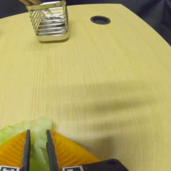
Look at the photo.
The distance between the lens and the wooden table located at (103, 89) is twenty centimetres.
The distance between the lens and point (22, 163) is seven centimetres.
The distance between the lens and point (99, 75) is twenty-one centimetres.
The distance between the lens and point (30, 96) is nineteen centimetres.
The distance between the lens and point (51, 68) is twenty-two centimetres.
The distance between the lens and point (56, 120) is seventeen centimetres.
